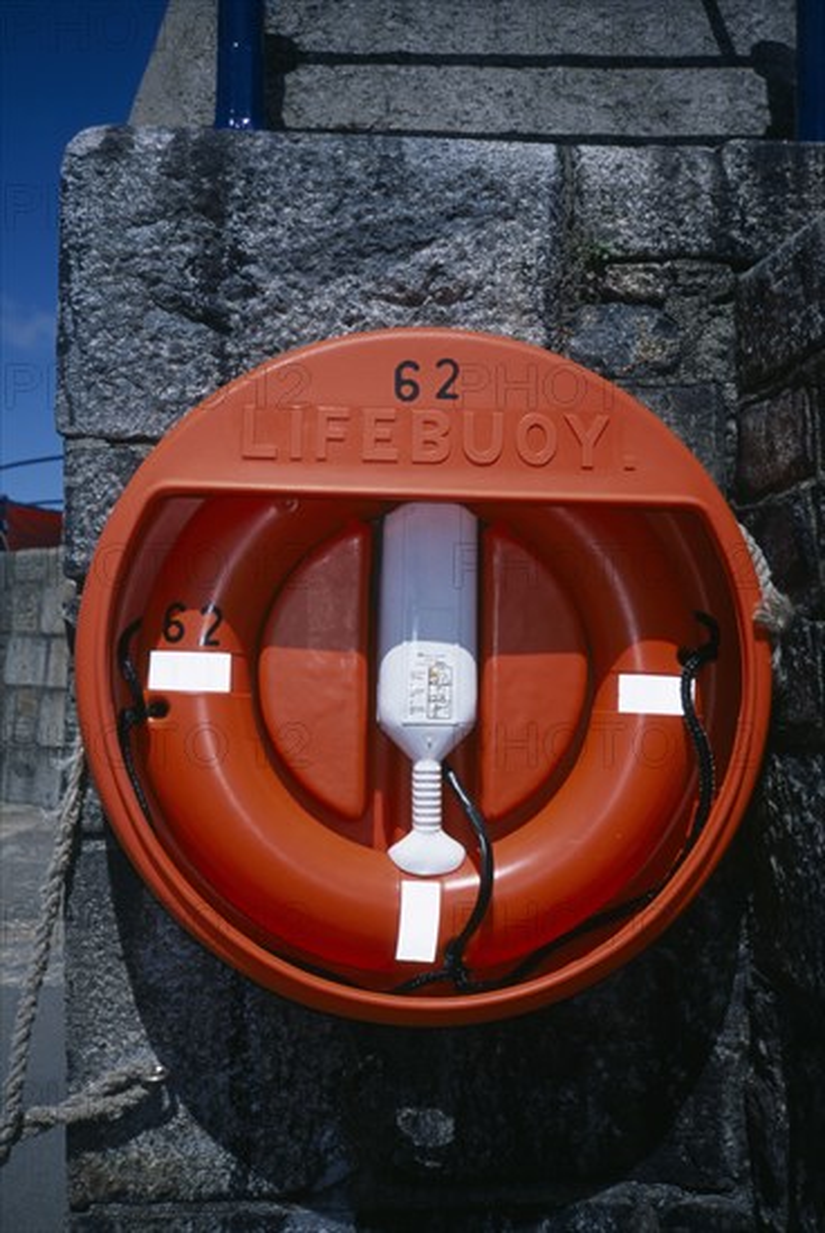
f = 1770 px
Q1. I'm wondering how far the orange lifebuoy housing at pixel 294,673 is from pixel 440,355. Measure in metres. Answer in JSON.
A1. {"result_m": 0.45}

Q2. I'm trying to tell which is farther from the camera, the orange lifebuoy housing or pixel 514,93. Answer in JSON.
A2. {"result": "pixel 514,93"}

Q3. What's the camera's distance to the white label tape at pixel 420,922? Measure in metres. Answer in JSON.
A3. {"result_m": 2.21}

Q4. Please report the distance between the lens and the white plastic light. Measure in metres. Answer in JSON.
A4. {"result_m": 2.26}

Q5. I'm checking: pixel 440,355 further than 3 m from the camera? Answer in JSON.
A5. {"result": false}

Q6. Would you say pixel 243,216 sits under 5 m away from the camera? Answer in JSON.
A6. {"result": true}

